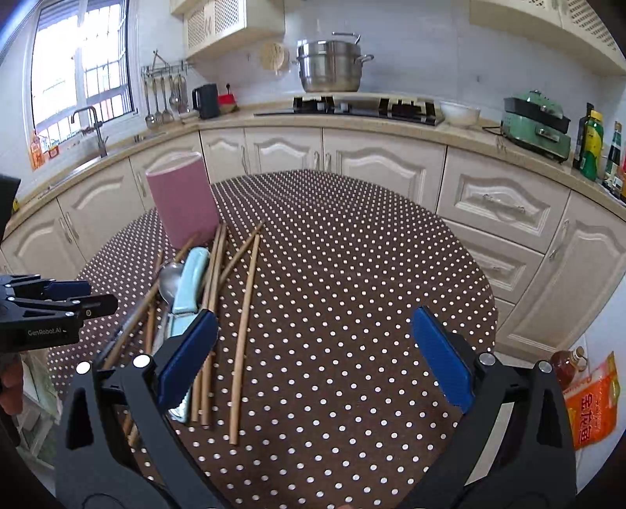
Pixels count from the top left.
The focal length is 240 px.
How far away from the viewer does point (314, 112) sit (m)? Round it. About 0.83 m.
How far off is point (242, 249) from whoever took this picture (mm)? About 261 mm.
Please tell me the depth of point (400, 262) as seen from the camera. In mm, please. About 249 mm.
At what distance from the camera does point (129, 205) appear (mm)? About 925 mm.
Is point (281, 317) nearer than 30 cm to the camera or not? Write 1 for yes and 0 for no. 1
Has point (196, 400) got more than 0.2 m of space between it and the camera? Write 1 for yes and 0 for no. 0
